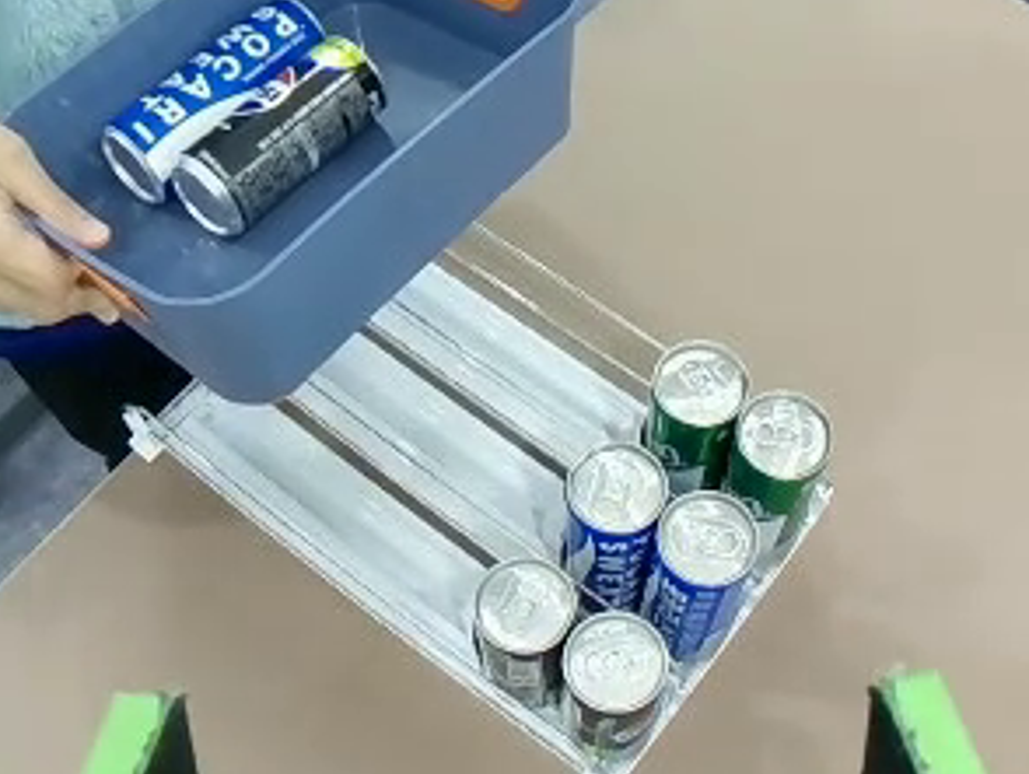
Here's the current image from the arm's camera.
Question: If a hook dragged the blue can at pixel column 145, row 145 horizontally until it reached the nearer side edge of the picture, would it move left or right? Answer in JSON.
Answer: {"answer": "left"}

Question: After exchanging the two side halves of this picture, would the right half contain the black can at pixel column 323, row 103? Answer in JSON.
Answer: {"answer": "yes"}

Question: Suppose a robot labels objects in order along a horizontal pass, and the black can at pixel column 323, row 103 gets an earlier label than the blue can at pixel column 145, row 145. Did it start at the left or right? Answer in JSON.
Answer: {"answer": "right"}

